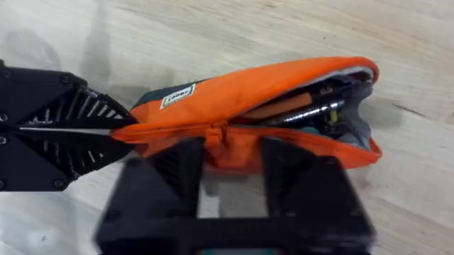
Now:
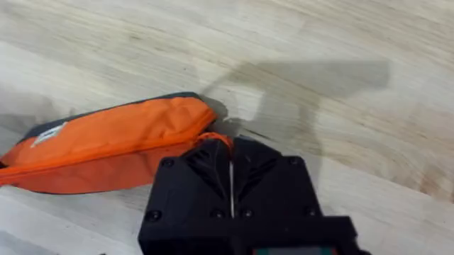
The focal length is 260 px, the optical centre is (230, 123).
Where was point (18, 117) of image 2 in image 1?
[136, 88]
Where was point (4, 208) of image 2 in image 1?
[110, 187]
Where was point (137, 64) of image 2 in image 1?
[270, 33]
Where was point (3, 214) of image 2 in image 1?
[108, 194]
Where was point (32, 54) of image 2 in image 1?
[158, 24]
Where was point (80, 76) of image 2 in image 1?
[207, 46]
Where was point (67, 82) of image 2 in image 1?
[192, 52]
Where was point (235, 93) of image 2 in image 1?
[383, 64]
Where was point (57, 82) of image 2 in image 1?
[182, 52]
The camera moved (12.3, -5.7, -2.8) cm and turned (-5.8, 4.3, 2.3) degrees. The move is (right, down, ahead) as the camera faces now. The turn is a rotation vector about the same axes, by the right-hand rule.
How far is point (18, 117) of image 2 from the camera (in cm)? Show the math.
Match in image 1: (136, 88)
Lens distortion: small
With the camera's turn undone = (136, 88) rotated by (5.8, -4.3, -2.3) degrees = (109, 64)
Shift in x = 109 - 18 = 91 px
Pixels from centre = 109 - 230 = -121 px
Depth = (focal length · move right - pixels from centre · move ahead) / shift = (260 · 12.3 - (-121) · (-2.8)) / 91 = (3198 - 338.8) / 91 = 2859.2 / 91 = 31.4 cm
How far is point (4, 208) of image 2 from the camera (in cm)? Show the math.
Match in image 1: (110, 187)
Lens distortion: small
With the camera's turn undone = (110, 187) rotated by (5.8, -4.3, -2.3) degrees = (90, 167)
Shift in x = 90 - 4 = 86 px
Pixels from centre = 90 - 230 = -140 px
Depth = (focal length · move right - pixels from centre · move ahead) / shift = (260 · 12.3 - (-140) · (-2.8)) / 86 = (3198 - 392) / 86 = 2806 / 86 = 32.6 cm
